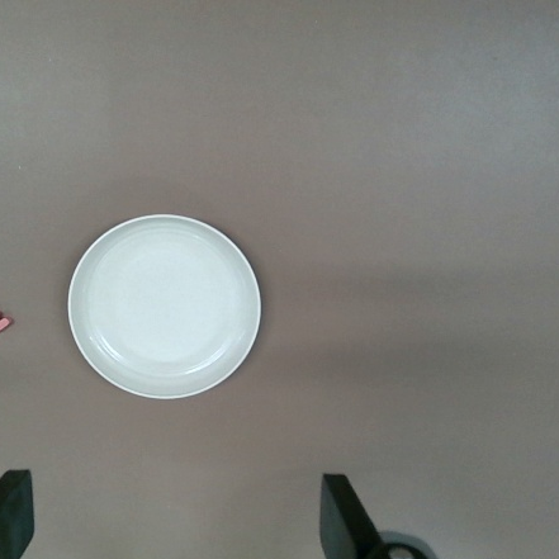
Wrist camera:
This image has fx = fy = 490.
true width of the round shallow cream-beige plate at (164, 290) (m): 0.20
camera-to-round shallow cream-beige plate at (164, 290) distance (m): 0.52
